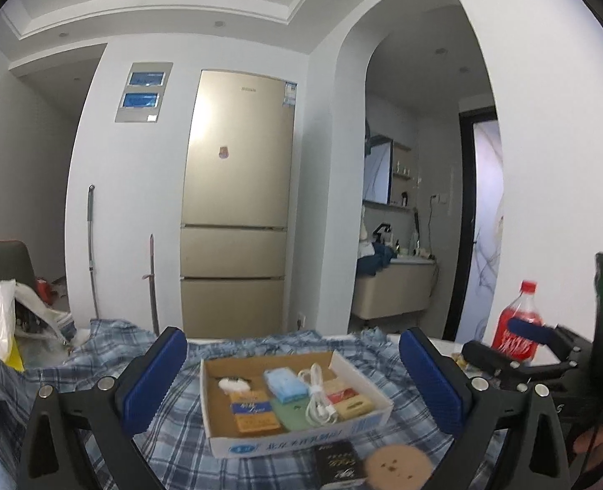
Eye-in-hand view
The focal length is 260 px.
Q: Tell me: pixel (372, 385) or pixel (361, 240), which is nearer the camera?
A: Pixel (372, 385).
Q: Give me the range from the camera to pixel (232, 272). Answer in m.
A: 1.21 metres.
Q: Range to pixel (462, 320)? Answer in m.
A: 1.79 metres.
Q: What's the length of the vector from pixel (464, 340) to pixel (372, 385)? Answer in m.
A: 1.99 metres.
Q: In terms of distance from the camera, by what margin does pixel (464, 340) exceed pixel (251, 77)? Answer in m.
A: 0.62 metres.
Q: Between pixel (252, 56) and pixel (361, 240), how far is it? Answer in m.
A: 1.63 metres.
